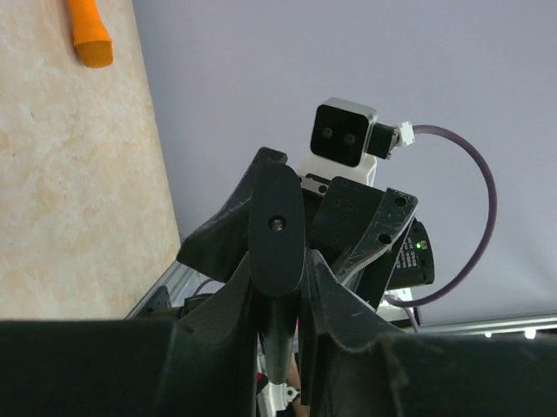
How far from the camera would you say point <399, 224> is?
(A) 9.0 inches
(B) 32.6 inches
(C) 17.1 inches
A
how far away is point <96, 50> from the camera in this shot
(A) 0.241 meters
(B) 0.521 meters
B
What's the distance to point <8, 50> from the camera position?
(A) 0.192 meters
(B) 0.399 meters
B
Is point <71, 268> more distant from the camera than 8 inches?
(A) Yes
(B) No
A
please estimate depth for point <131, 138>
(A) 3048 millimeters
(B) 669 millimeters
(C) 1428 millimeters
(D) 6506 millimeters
B
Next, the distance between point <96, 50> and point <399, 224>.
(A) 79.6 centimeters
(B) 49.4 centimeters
B
